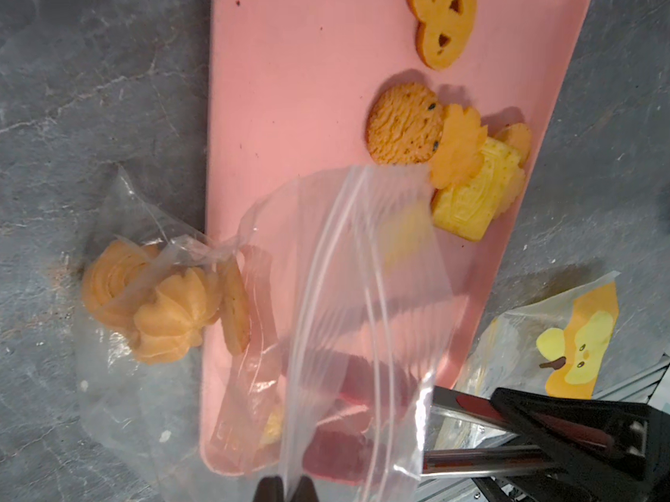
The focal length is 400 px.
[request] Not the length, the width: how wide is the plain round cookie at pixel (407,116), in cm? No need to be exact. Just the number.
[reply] 4
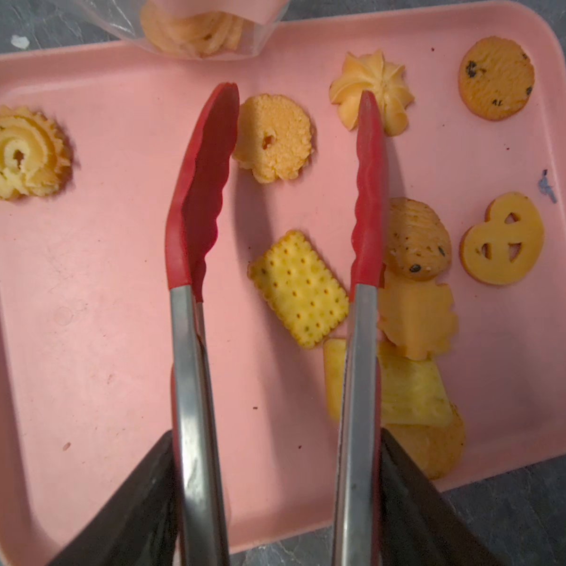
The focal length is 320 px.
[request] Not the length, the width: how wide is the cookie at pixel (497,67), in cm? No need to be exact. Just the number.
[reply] 4
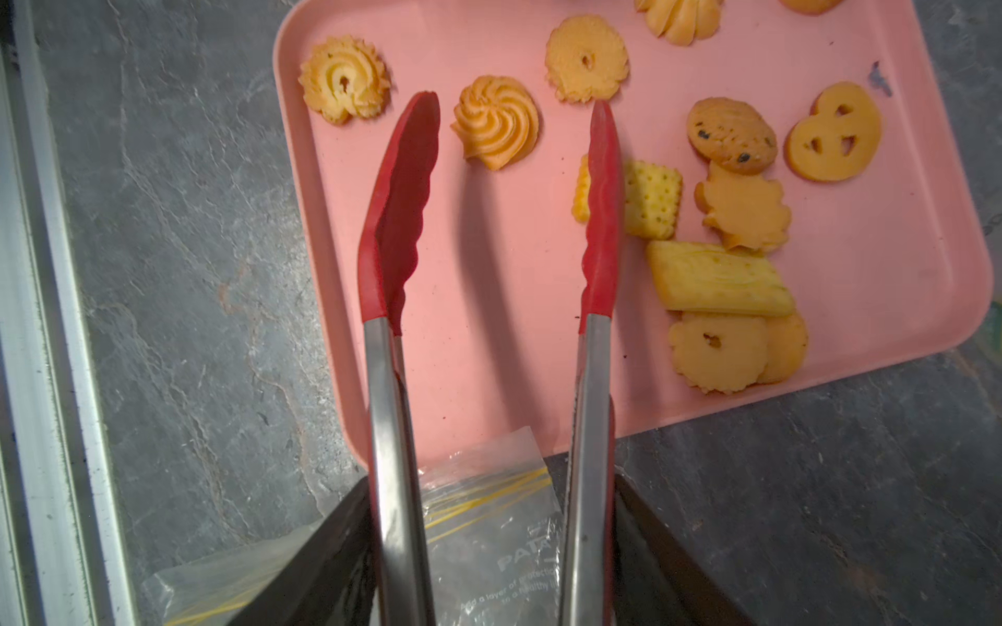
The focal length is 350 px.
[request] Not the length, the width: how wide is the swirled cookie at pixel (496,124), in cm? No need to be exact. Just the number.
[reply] 4
